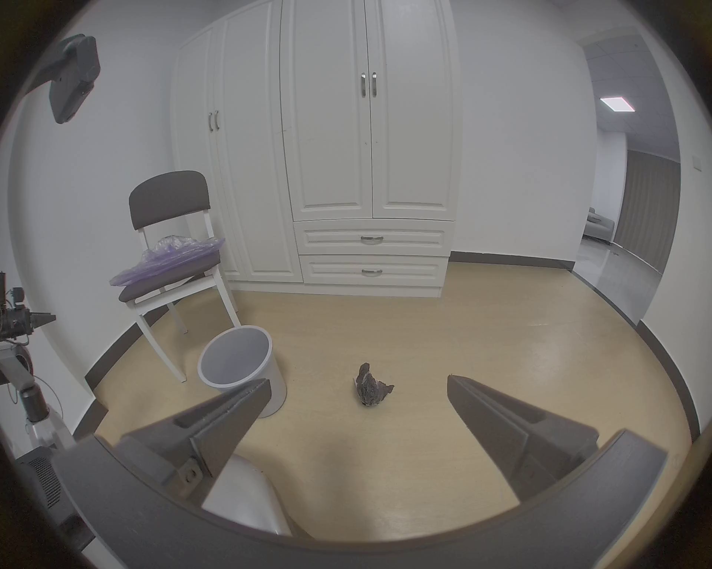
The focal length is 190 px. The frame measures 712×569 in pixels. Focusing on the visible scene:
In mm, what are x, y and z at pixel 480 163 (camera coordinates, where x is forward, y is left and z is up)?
(1100, -894, 879)

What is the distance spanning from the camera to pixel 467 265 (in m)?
1.439

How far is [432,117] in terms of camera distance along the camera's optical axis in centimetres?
61.4

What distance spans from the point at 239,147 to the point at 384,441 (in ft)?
4.424

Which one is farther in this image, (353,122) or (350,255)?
(350,255)

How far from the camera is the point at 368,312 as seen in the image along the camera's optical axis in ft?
3.254

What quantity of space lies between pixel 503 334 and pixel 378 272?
709 millimetres

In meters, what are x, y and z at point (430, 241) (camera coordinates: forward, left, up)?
(0.891, -0.361, 0.213)

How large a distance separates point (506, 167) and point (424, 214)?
99.4cm

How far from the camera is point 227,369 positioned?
535 mm

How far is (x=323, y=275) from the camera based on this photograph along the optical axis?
1.069 metres

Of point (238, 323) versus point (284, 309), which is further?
point (284, 309)

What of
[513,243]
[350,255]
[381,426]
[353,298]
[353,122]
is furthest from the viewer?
[513,243]

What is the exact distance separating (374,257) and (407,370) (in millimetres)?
561

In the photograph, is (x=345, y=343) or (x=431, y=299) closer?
(x=345, y=343)

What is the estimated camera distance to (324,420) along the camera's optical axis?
519 millimetres

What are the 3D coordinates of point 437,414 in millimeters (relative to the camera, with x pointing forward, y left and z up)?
(511, -257, -409)

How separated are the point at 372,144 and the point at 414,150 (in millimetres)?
181

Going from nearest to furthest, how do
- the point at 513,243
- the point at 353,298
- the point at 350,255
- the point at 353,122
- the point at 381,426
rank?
the point at 381,426, the point at 353,122, the point at 350,255, the point at 353,298, the point at 513,243

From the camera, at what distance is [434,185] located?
0.763 m

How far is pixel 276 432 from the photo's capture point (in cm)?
47.3

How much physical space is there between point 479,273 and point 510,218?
21.22 inches

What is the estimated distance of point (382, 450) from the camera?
0.434m
